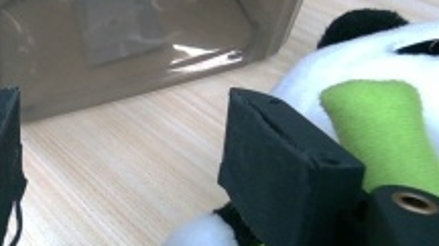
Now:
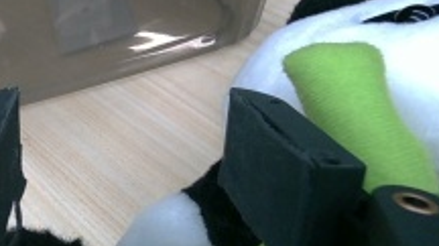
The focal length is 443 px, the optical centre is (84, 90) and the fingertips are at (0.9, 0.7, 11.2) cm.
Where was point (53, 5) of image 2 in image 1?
[82, 17]
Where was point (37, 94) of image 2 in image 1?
[65, 105]
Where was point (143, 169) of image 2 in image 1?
[170, 183]
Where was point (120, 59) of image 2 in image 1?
[148, 73]
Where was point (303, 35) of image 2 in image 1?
[337, 63]
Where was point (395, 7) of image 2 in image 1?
[430, 36]
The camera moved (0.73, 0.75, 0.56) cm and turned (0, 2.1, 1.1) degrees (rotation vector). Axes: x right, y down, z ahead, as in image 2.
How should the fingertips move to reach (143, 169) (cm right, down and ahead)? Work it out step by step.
Same point in image 1: (170, 183)
Lens distortion: small
Without the rotation = (170, 183) rotated by (0, -2.1, -1.1) degrees = (155, 181)
Parallax in x = 155 − 143 = 12 px
Pixels from centre = 155 − 84 = 71 px
Depth = (focal length × move right − pixels from centre × move ahead) ÷ parallax = (443 × 0.73 − 71 × 0.56) ÷ 12 = (323.39 − 39.76) ÷ 12 = 283.63 ÷ 12 = 23.6 cm
Right of the camera = (x − centre x) × depth ÷ focal length = (143 − 84) × 23.6 ÷ 443 = 3.1 cm
Down from the camera = (y − centre y) × depth ÷ focal length = (169 − 90) × 23.6 ÷ 443 = 4.2 cm
Offset = (right, down, depth) − fingertips = (3.1, 4.2, 23.6) − (0.9, 0.7, 11.2) = (2.2, 3.5, 12.4) cm
If I closed now, would that point be between the fingertips? no
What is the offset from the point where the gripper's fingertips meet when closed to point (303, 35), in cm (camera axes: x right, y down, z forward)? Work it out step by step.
Same point in image 1: (337, 63)
Lens distortion: small
Without the rotation = (337, 63) rotated by (0, -2.1, -1.1) degrees = (315, 59)
Parallax in y = 59 − 35 = 24 px
Pixels from centre = 59 − 90 = -31 px
Depth = (focal length × move down − pixels from centre × move ahead) ÷ parallax = (443 × 0.75 − (-31) × 0.56) ÷ 24 = (332.25 − (-17.36)) ÷ 24 = 349.61 ÷ 24 = 14.6 cm
Right of the camera = (x − centre x) × depth ÷ focal length = (303 − 84) × 14.6 ÷ 443 = 7.2 cm
Down from the camera = (y − centre y) × depth ÷ focal length = (35 − 90) × 14.6 ÷ 443 = -1.8 cm
Offset = (right, down, depth) − fingertips = (7.2, -1.8, 14.6) − (0.9, 0.7, 11.2) = (6.3, -2.5, 3.4) cm
If I closed now, would that point be between the fingertips? no
